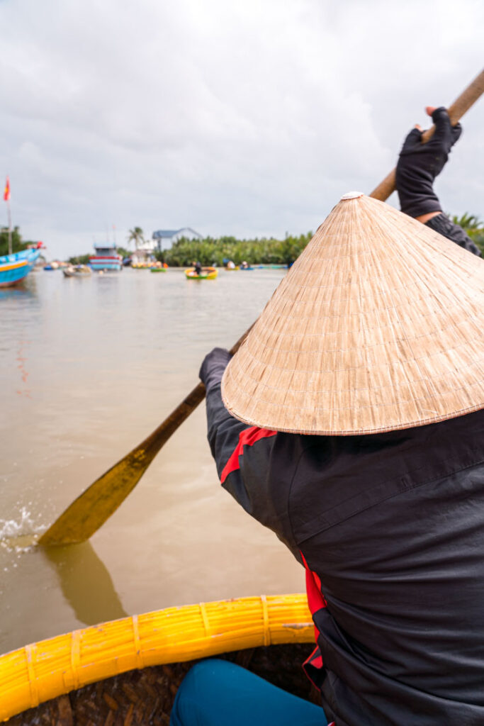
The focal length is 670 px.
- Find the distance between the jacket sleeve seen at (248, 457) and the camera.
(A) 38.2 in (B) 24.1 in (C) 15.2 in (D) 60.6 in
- A
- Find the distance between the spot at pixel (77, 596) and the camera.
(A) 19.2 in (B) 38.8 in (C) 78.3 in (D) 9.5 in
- C
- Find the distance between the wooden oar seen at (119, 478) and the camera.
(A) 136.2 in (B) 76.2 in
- B
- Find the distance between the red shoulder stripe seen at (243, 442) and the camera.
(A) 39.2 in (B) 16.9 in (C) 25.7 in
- A
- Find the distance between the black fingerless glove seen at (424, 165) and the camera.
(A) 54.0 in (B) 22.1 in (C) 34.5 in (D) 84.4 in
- A
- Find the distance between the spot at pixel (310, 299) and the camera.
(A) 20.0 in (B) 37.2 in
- B
